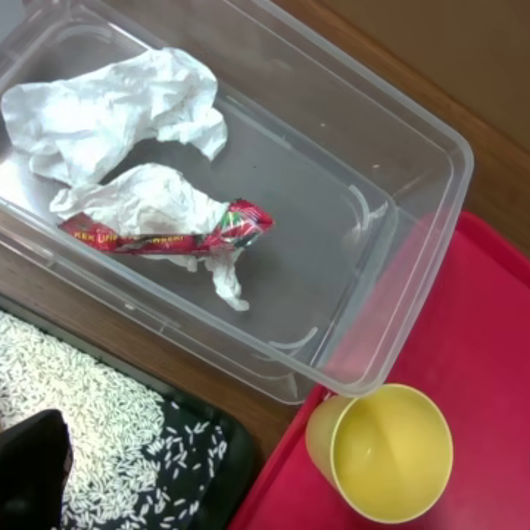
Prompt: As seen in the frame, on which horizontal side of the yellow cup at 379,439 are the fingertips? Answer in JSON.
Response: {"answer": "left"}

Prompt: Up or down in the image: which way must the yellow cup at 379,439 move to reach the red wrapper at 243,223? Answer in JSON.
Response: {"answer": "up"}

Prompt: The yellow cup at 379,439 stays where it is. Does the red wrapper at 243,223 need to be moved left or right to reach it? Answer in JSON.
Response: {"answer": "right"}

